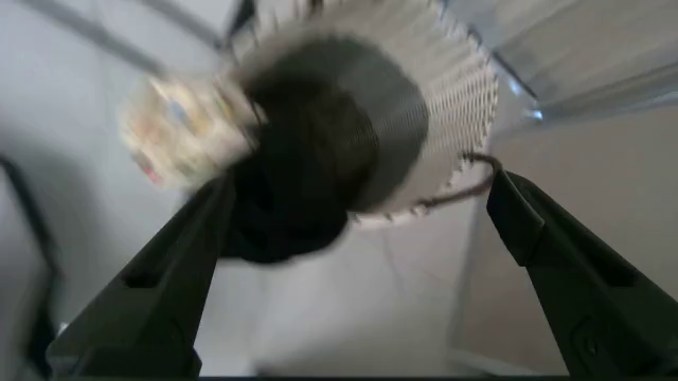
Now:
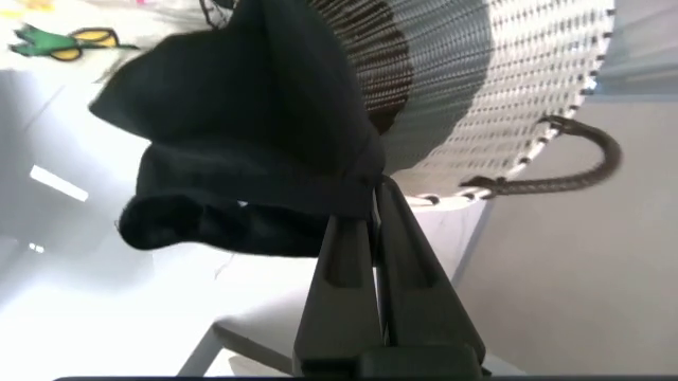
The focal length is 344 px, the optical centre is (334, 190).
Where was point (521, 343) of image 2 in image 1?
[524, 347]
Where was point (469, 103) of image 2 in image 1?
[418, 151]
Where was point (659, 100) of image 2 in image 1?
[586, 120]
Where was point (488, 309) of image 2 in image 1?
[491, 323]
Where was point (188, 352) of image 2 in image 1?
out of view
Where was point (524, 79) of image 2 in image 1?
[451, 132]
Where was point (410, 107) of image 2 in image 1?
[380, 164]
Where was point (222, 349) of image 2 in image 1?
out of view
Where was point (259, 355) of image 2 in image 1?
out of view
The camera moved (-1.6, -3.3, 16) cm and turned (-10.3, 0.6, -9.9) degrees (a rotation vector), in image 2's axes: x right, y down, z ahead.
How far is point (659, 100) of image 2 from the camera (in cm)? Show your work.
Same point in image 1: (586, 120)
Lens distortion: too large to triangulate
Estimated depth ≈ 88.2 cm
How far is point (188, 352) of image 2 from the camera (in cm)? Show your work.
Same point in image 1: out of view, so can't triangulate
Estimated depth ≈ 64.0 cm
